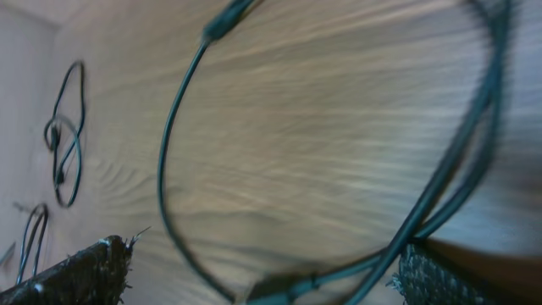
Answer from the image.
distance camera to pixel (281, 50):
152mm
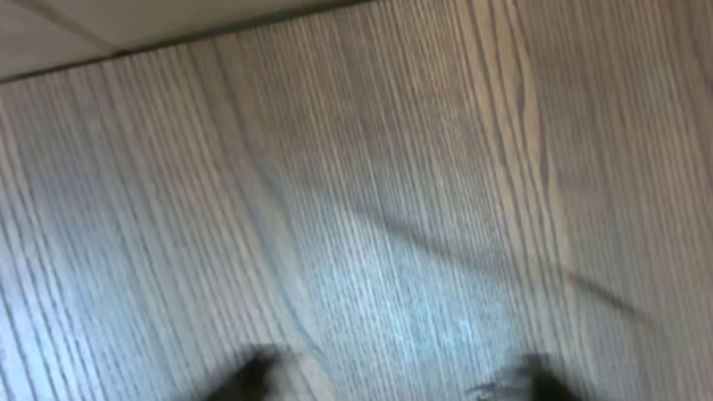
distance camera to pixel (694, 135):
313mm
